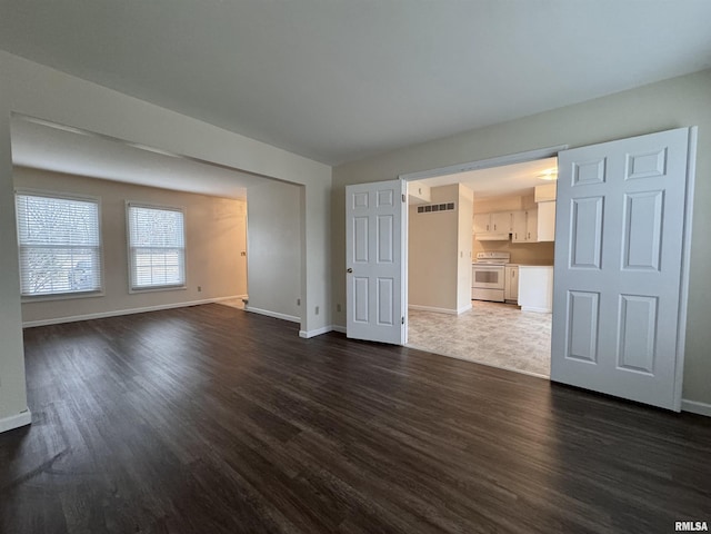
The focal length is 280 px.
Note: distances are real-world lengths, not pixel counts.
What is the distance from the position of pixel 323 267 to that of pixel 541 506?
362 cm

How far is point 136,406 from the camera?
230 cm

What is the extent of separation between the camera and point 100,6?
1.56 meters

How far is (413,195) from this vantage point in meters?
5.35

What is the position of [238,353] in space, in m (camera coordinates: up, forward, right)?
(-1.08, 3.55, -1.47)

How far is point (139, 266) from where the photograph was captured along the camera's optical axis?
19.3 feet

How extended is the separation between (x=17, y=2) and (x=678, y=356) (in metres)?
4.82

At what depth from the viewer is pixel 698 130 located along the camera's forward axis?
2145 millimetres

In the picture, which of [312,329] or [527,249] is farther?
[527,249]

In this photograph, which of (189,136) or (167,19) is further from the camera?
(189,136)

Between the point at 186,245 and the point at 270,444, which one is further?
the point at 186,245

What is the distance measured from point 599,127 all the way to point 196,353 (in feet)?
15.8

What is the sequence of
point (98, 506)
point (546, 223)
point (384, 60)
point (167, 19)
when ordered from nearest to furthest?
point (98, 506) → point (167, 19) → point (384, 60) → point (546, 223)

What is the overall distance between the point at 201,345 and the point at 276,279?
6.62ft

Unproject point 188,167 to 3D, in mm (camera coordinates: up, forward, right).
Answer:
(1525, 4359, -2565)

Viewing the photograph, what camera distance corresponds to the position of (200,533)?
4.11ft

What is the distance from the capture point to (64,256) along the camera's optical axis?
16.3 ft

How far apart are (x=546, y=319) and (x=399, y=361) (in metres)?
3.52

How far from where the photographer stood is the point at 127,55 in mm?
1953

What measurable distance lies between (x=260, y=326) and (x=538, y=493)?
4.27m

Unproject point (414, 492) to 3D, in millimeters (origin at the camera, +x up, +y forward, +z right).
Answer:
(-1167, 1475, 308)

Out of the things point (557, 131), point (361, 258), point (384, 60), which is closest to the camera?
point (384, 60)

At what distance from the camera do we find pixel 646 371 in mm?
2283
